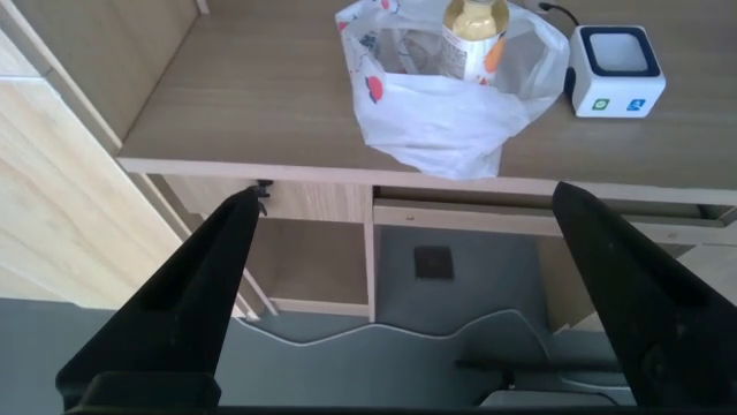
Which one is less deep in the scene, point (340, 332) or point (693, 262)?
Point (693, 262).
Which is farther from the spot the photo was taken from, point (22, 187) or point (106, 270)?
Point (106, 270).
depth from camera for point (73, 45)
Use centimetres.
40.7 cm.
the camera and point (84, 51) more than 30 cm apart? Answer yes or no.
Yes.
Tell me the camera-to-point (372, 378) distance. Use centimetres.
99.5 cm.
